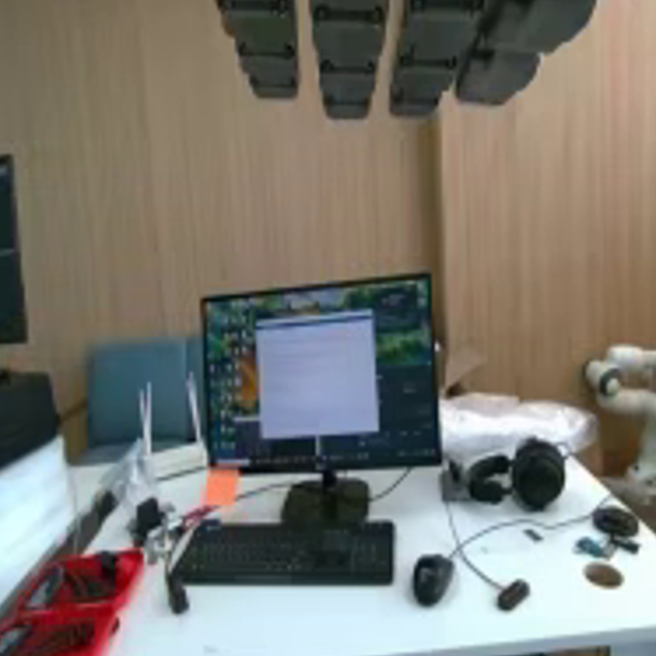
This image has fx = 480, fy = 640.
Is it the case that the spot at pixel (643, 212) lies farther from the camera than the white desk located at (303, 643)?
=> yes
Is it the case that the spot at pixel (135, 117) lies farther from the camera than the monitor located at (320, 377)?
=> yes
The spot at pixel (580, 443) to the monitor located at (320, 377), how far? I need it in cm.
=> 64.5 cm
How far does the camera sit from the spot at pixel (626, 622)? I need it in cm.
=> 75.1 cm
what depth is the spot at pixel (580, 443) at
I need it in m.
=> 1.169 m
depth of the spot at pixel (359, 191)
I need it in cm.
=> 255.9 cm
